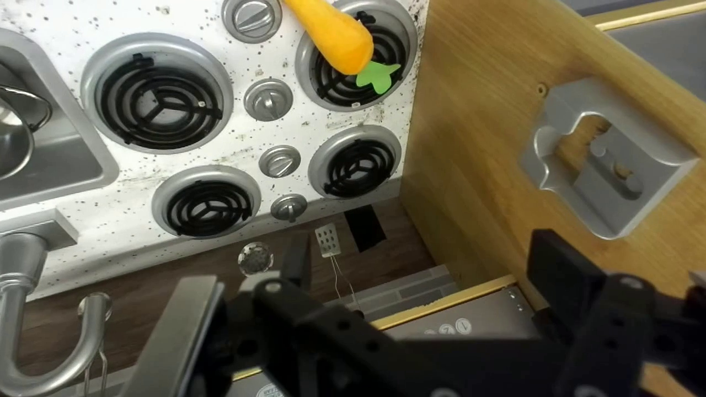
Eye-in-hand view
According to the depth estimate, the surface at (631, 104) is 24 centimeters from the camera.
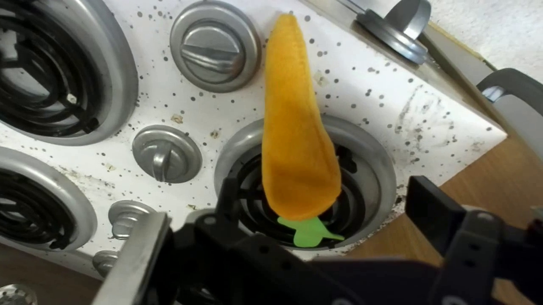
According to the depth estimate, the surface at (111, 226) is 30 centimeters from the camera.
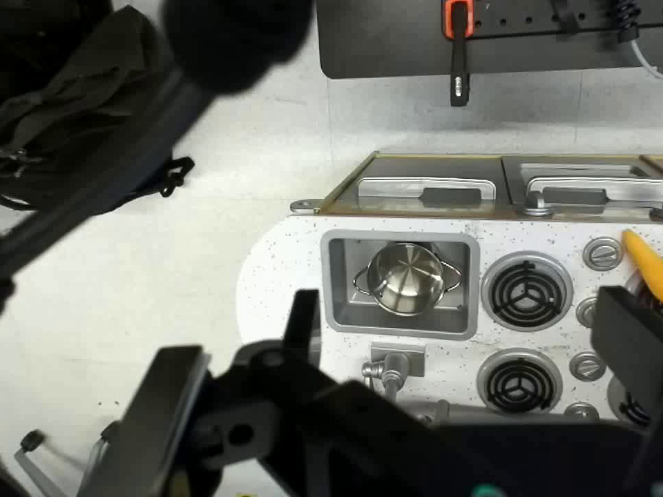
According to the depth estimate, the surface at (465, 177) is 111 centimeters from the camera.
